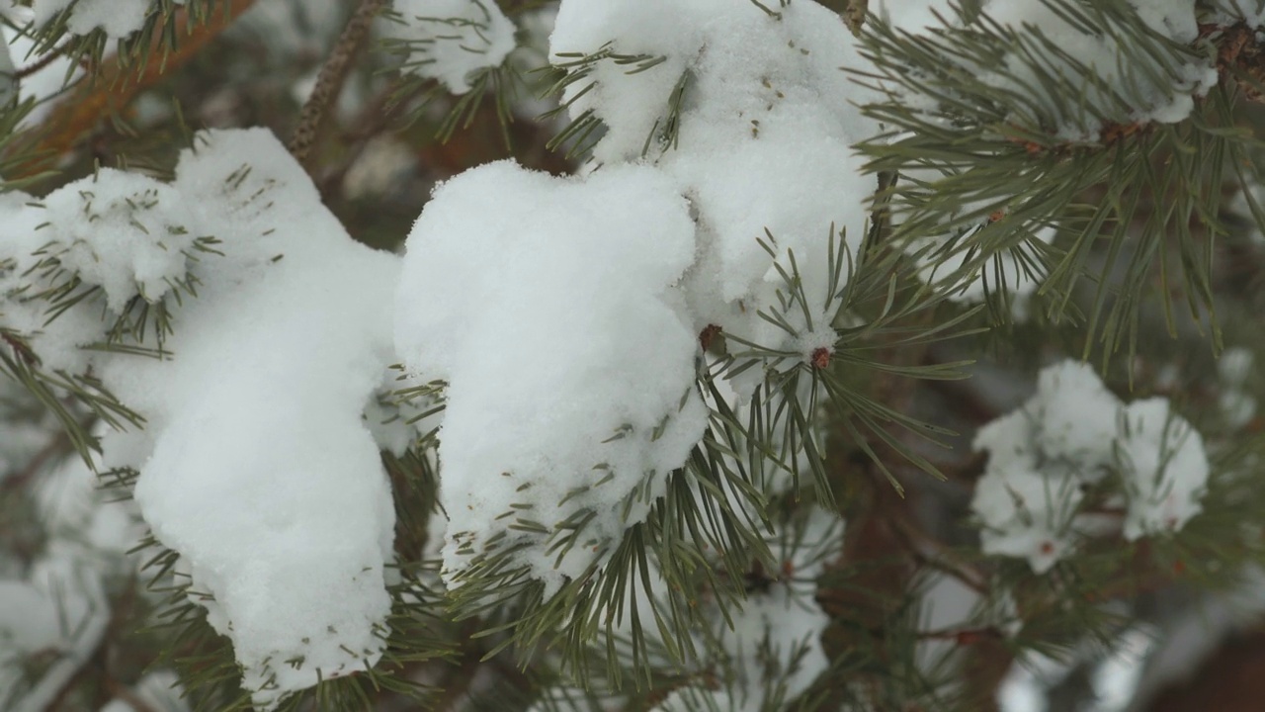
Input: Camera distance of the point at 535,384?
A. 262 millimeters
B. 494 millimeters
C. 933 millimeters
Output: B
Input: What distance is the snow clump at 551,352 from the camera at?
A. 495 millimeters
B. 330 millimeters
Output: A
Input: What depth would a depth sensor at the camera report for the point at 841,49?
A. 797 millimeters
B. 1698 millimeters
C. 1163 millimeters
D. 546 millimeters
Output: D
